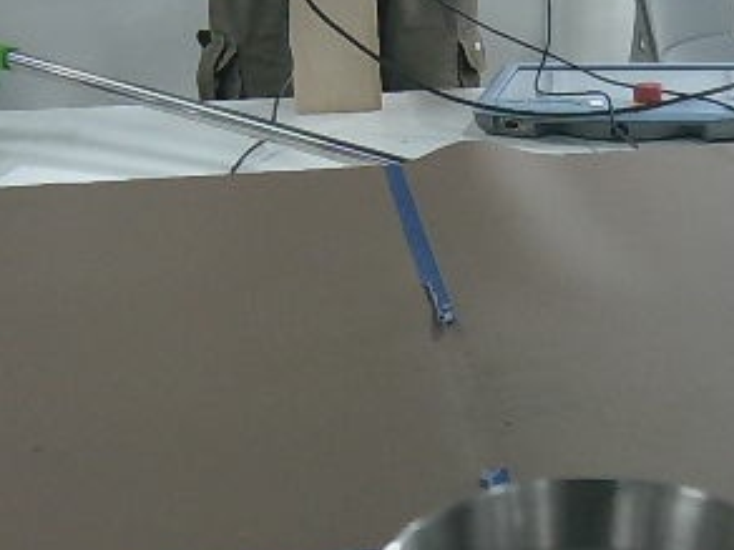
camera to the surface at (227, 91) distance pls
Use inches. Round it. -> 67 in.
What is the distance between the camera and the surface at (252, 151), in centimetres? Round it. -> 112 cm.
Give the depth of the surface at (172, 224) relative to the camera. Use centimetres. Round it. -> 61 cm.
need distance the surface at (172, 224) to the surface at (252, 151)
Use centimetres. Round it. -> 52 cm.
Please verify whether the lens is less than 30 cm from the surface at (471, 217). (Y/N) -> N.
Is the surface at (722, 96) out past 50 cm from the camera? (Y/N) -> Y.
